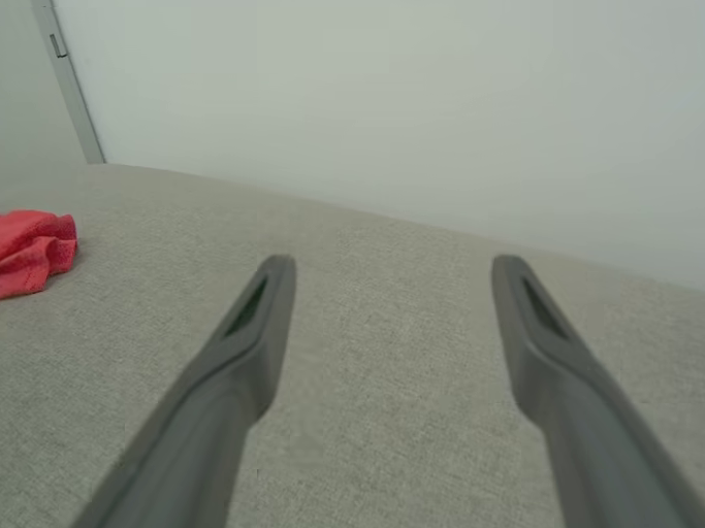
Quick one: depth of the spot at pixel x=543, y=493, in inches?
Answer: Around 9.2 in.
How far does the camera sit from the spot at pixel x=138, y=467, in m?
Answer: Around 0.066 m.
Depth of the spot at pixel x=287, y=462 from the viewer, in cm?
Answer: Around 25.9 cm.
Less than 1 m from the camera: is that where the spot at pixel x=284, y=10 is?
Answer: Yes.
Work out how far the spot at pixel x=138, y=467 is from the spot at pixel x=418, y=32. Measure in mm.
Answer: Around 552 mm.
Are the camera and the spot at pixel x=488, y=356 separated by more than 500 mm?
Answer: No.
